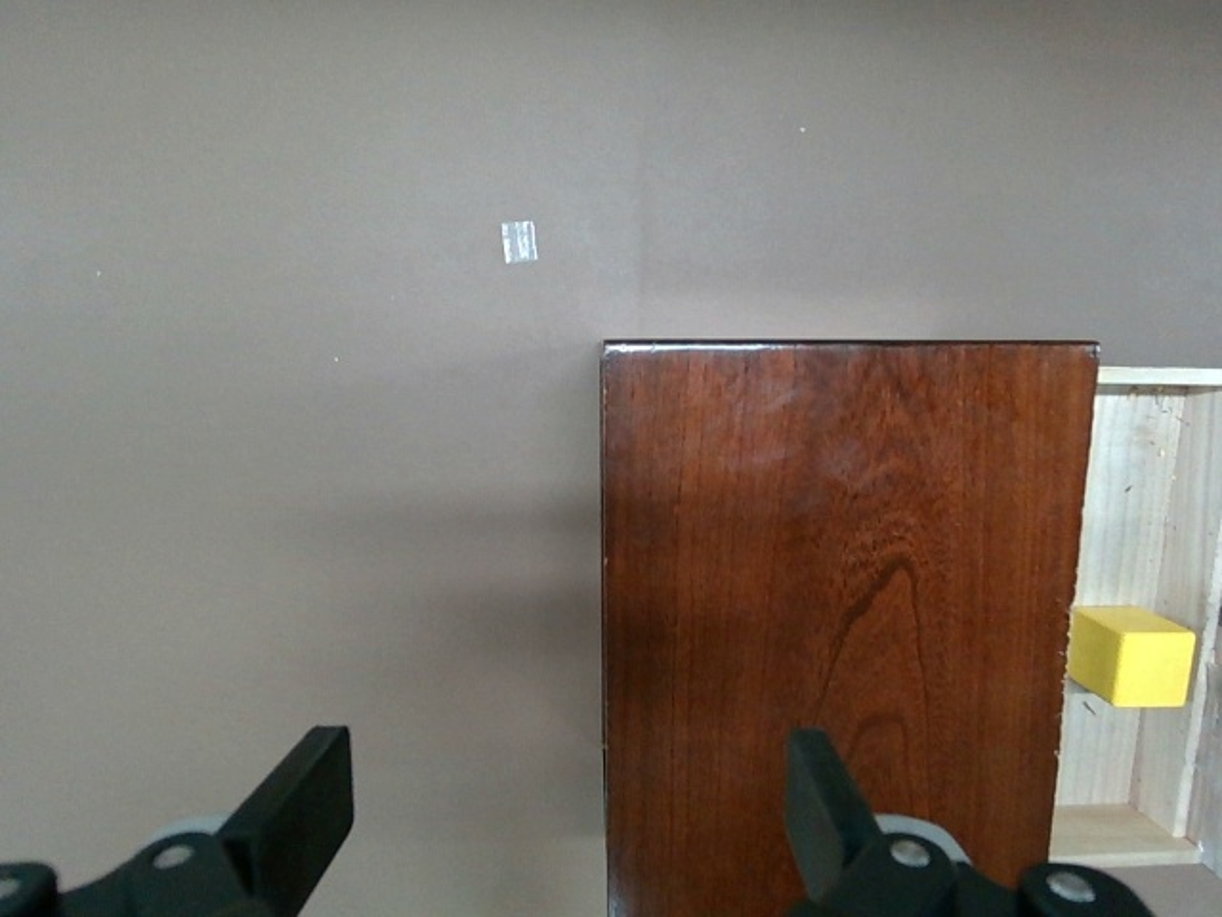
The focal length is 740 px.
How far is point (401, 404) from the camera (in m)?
0.57
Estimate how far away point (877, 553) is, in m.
0.39
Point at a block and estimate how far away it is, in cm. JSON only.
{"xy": [1131, 656], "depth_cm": 45.7}
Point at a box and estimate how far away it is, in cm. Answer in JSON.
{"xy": [842, 572], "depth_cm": 39.1}
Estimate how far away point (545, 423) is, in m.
0.58
